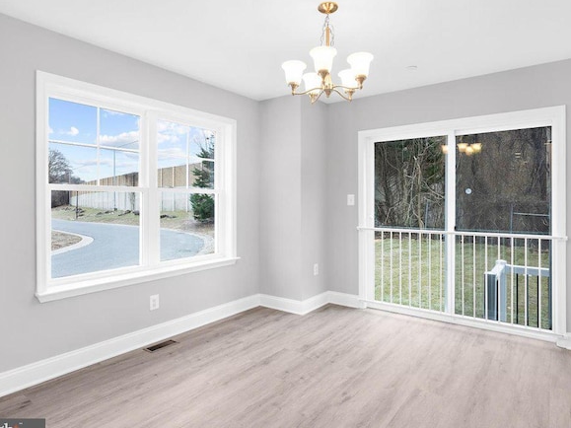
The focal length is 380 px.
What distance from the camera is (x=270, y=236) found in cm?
440

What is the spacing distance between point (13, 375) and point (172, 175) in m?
1.96

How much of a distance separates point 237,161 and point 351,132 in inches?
54.4

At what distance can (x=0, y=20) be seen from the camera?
2.37 meters

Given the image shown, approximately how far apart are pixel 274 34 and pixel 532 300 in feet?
10.7

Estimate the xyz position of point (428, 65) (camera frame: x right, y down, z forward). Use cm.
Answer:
(126, -131, 332)

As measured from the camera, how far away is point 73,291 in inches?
108

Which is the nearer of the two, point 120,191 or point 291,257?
point 120,191

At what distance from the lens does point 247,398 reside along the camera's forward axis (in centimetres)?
243

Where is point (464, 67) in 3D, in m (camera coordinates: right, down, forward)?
(1.61, -1.31, 3.37)

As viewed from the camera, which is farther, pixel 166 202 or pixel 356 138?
pixel 356 138

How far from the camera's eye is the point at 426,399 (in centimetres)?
241

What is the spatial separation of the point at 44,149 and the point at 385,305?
3.56 metres

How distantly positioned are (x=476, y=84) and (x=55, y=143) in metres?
3.71

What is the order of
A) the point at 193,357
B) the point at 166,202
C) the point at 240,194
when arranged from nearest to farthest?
the point at 193,357, the point at 166,202, the point at 240,194

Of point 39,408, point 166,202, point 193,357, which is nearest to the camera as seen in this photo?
point 39,408

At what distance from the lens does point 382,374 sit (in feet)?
9.07

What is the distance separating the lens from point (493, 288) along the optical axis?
3740mm

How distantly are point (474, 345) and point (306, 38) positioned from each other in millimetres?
2874

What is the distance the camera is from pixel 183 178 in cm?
376

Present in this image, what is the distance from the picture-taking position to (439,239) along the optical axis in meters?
4.00

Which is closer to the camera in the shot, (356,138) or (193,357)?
(193,357)

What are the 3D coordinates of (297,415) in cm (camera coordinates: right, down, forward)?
(7, 118, 224)
